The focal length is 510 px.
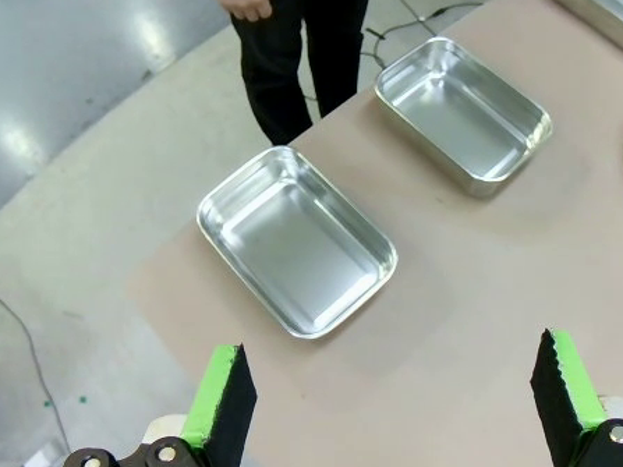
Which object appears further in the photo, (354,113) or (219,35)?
(219,35)

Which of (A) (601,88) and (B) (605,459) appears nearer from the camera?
(B) (605,459)

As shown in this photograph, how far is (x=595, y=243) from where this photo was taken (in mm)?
501

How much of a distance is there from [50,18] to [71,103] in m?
0.641

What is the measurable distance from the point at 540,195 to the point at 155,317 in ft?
1.459

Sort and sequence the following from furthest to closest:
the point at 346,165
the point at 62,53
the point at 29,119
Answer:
the point at 62,53, the point at 29,119, the point at 346,165

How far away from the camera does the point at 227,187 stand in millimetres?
514

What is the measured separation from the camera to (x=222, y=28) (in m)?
1.922

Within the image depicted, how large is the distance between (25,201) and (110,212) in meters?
0.402

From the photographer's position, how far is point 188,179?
65.69 inches

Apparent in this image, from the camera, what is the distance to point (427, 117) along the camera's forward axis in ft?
1.896

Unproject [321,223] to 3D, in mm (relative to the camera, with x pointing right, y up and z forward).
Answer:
(10, 10, 541)

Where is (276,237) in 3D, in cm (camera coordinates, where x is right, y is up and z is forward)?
(-3.7, -0.5, 54.0)

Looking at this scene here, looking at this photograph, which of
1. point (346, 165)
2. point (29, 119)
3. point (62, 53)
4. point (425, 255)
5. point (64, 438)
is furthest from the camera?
point (62, 53)

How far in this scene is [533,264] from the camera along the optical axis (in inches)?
19.70

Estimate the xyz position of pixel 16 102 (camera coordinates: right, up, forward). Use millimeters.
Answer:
(-1310, 557, 1911)

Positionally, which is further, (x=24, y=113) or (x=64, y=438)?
(x=24, y=113)

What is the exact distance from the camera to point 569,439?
98 millimetres

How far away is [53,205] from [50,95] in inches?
21.39

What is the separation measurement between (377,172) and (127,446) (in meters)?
1.220

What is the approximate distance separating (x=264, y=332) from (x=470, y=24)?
0.492m

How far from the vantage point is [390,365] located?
478mm

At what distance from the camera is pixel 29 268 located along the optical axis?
1.607 meters
